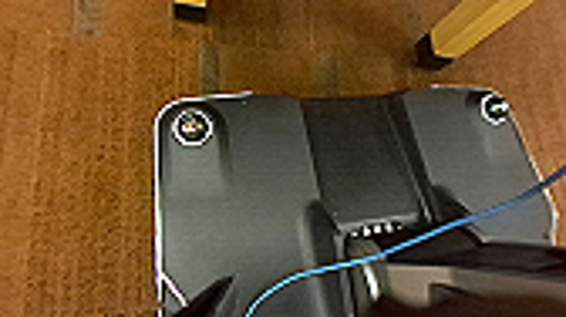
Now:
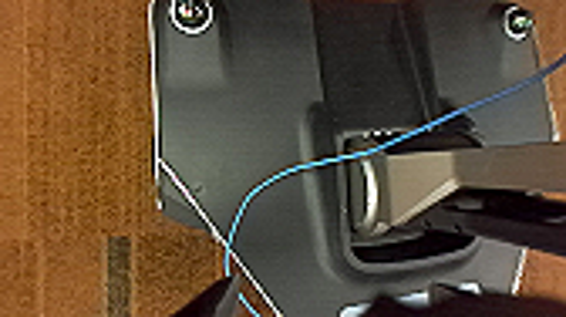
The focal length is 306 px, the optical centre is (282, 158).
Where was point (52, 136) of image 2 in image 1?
[56, 213]
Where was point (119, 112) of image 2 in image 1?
[122, 187]
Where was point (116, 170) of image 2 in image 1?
[116, 244]
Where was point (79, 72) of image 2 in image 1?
[86, 151]
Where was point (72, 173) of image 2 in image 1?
[73, 250]
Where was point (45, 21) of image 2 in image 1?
[58, 107]
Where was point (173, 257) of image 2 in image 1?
out of view
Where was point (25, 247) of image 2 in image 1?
out of view
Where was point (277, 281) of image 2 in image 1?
out of view
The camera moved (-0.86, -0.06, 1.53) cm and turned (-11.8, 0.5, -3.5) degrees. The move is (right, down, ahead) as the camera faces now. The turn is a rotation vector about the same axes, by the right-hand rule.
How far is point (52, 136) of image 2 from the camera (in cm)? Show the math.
Same point in image 1: (56, 213)
Lens distortion: small
Corrected for the turn = (56, 213) rotated by (11.8, -0.5, 3.5) degrees = (53, 136)
Shift in x = 53 - 52 = 1 px, too small to triangulate
Depth by eye: about 61.4 cm
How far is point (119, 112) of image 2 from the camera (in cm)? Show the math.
Same point in image 1: (122, 187)
Lens distortion: small
Corrected for the turn = (122, 187) rotated by (11.8, -0.5, 3.5) degrees = (118, 114)
Shift in y = 114 - 112 = 2 px, too small to triangulate
Depth by eye: about 64.1 cm
